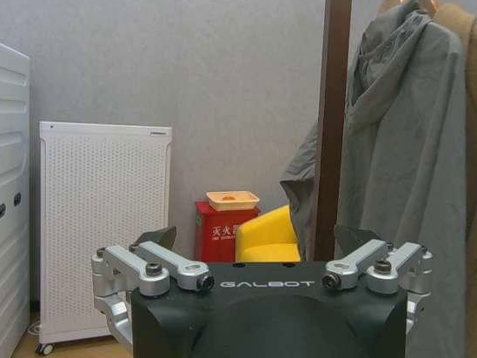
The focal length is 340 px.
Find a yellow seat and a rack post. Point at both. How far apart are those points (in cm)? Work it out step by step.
Yellow seat: pixel (267, 238), depth ≈ 187.1 cm
Rack post: pixel (325, 222), depth ≈ 70.6 cm
Difference across the image ≈ 31.5 cm
Depth difference = 187.1 − 70.6 = 116.5 cm
Total distance = √(difference across the image² + depth difference²) = √(31.5² + 116.5²) = 120.7 cm
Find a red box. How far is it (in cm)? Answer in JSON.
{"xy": [215, 227], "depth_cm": 184.9}
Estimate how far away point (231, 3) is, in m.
2.011
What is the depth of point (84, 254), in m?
1.539
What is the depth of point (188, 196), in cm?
206.4
